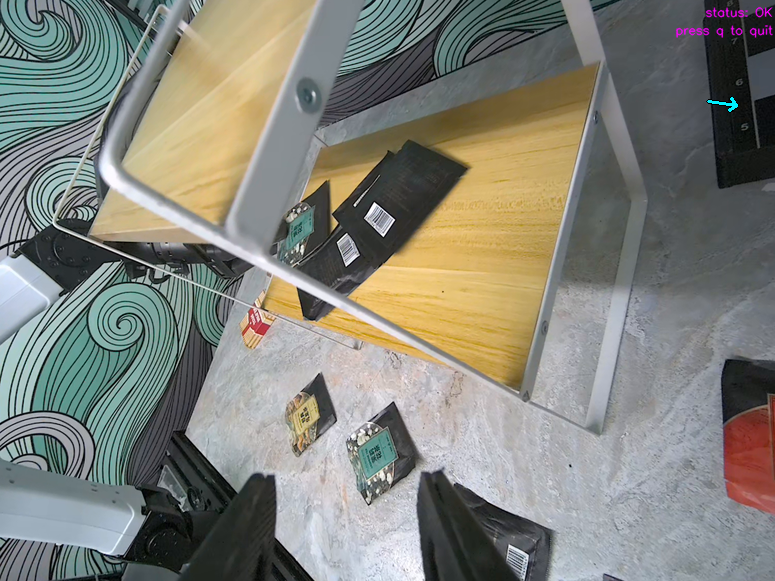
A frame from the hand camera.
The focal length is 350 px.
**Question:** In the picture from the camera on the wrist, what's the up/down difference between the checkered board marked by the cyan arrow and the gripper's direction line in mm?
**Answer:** up: 89 mm

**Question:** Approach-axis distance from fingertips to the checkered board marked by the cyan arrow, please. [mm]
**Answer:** roughly 227 mm

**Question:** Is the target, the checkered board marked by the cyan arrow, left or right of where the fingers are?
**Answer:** right

